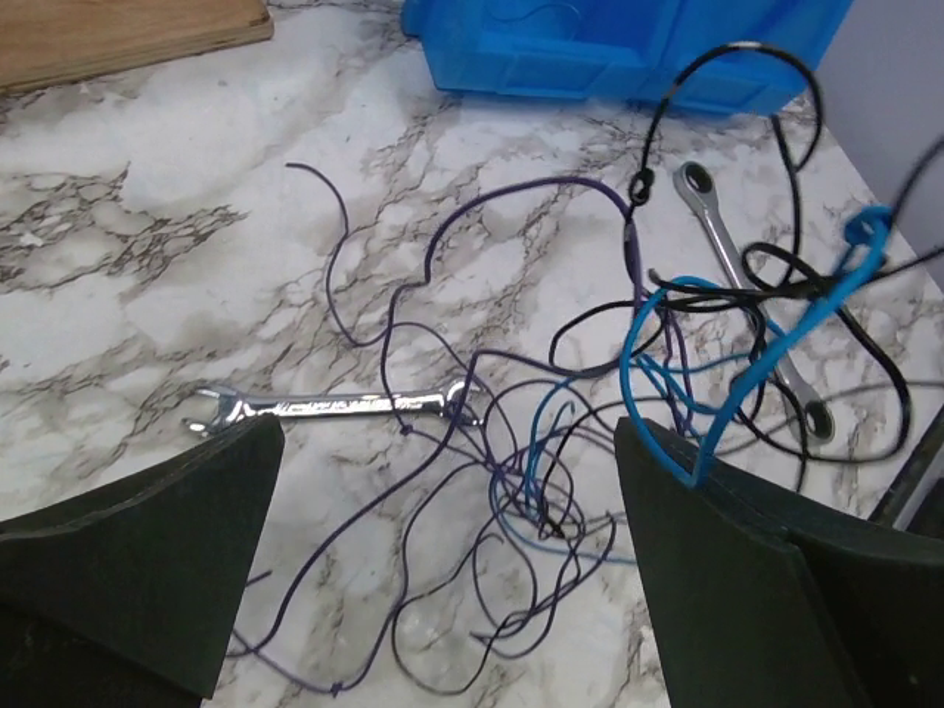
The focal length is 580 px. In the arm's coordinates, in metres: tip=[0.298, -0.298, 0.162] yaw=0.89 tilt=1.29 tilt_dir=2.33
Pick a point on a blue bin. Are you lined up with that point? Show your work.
Blue bin: at (512, 47)
Spot straight below the gripper: (338, 507)
Gap right in the picture ≈ 0.065 m
Gap up in the picture ≈ 0.258 m
Picture right, in the arm's axes = (cos(yaw), sin(yaw)) = (cos(0.89), sin(0.89)) = (0.629, 0.777)
Picture up, in the arm's axes = (-sin(yaw), cos(yaw)) = (-0.777, 0.629)
Move = gap right · picture right + gap up · picture up = 0.065 · (0.629, 0.777) + 0.258 · (-0.777, 0.629) = (-0.160, 0.213) m
Target = tip + move = (0.298, -0.298) + (-0.160, 0.213) = (0.138, -0.085) m
Distance to move = √((-0.160)² + 0.213²) = 0.266 m
Lined up (within 0.02 m)? 0.266 ≥ 0.02, so no
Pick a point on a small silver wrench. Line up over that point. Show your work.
Small silver wrench: at (437, 401)
Spot straight below the gripper: (338, 507)
Gap right in the picture ≈ 0.046 m
Gap up in the picture ≈ 0.056 m
Picture right, in the arm's axes = (cos(yaw), sin(yaw)) = (cos(0.89), sin(0.89)) = (0.629, 0.777)
Picture up, in the arm's axes = (-sin(yaw), cos(yaw)) = (-0.777, 0.629)
Move = gap right · picture right + gap up · picture up = 0.046 · (0.629, 0.777) + 0.056 · (-0.777, 0.629) = (-0.015, 0.071) m
Target = tip + move = (0.298, -0.298) + (-0.015, 0.071) = (0.283, -0.227) m
Distance to move = √((-0.015)² + 0.071²) = 0.073 m
Lined up before the move (within 0.02 m)? 0.073 ≥ 0.02, so no
